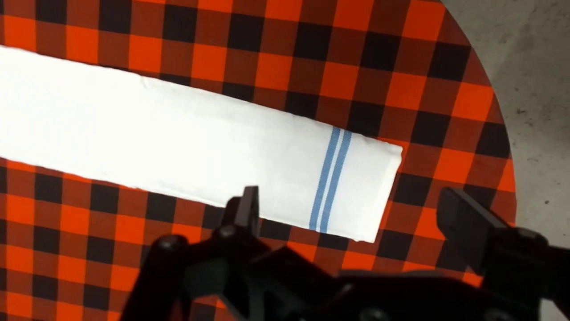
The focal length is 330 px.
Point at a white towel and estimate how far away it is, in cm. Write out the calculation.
Location: (99, 123)
Edge pixels: (179, 196), (203, 90)
Apparent size = √((203 − 179)² + (196 − 90)²) = 109 px
True size ≈ 14.7 cm
Depth = focal length × true size ÷ apparent size = 330 × 14.7 ÷ 109 = 44.5 cm
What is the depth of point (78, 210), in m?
0.466
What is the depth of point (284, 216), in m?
0.442
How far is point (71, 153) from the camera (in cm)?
44.4
